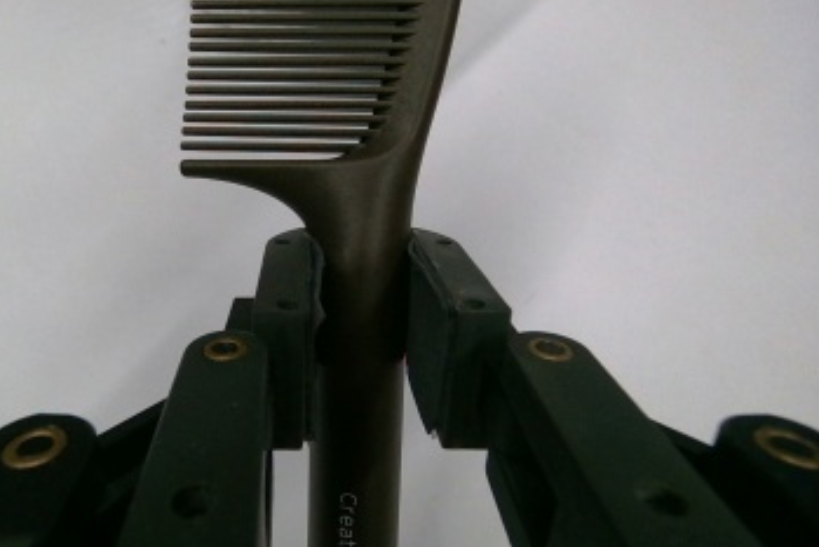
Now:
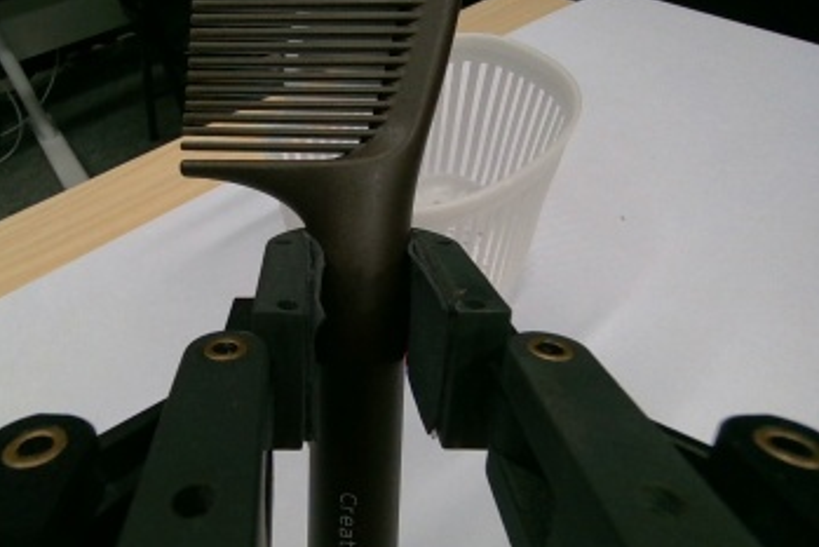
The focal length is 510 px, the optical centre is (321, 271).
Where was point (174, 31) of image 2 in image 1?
out of view
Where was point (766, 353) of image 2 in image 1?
[686, 27]
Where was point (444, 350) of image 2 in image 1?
on the gripper
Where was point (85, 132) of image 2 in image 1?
out of view
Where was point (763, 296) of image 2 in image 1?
out of view
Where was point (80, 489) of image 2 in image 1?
on the gripper
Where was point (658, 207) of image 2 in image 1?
out of view
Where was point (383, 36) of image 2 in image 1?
moved
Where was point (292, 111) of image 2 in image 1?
moved
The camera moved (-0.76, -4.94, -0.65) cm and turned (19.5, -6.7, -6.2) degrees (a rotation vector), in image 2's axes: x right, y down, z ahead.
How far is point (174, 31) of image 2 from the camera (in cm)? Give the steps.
In image 1: out of view, so can't triangulate
Depth by eye: about 100.3 cm
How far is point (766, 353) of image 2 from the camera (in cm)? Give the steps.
In image 1: (686, 27)
Lens distortion: small
Without the rotation = (686, 27) rotated by (-19.5, 6.7, 6.2) degrees = (762, 246)
Parallax in y = 246 - 353 = -107 px
Pixels from centre = 246 - 271 = -25 px
Depth = (focal length * move down - pixels from centre * move ahead) / parallax = (510 * (-4.94) - (-25) * (-0.65)) / (-107) = (-2519.4 - 16.25) / (-107) = -2535.65 / (-107) = 23.7 cm
